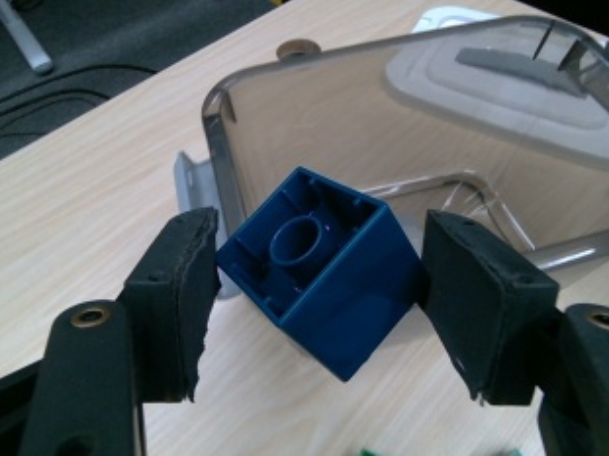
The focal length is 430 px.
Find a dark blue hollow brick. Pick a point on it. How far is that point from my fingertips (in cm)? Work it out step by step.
Where the fingertips would meet: pixel (319, 249), depth ≈ 11.4 cm
Dark blue hollow brick: pixel (322, 269), depth ≈ 9.3 cm
Forward = object depth − fingertip depth = 9.3 − 11.4 = -2.1 cm
Right of the fingertips ≈ -0.1 cm
Down from the fingertips ≈ 0.3 cm
Straight-line distance = √(forward² + right² + down²) = √((-2.1)² + (-0.1)² + 0.3²) = 2.1 cm
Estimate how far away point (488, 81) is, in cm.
29.7
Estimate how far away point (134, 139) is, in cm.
40.8
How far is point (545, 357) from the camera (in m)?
0.069
